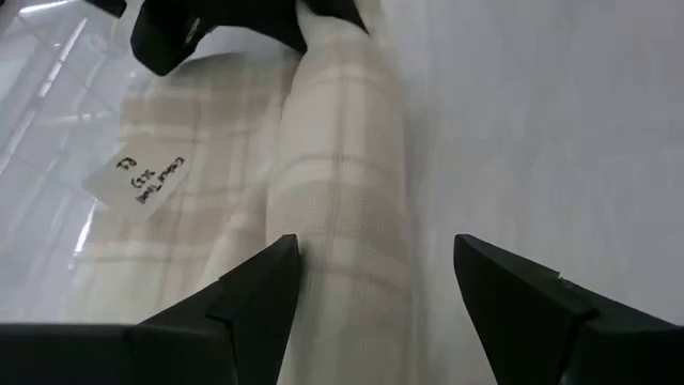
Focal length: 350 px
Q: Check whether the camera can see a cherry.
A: No.
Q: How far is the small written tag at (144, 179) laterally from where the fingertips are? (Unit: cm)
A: With respect to the gripper tips, the lateral displacement of the small written tag at (144, 179) is 13.1 centimeters to the left.
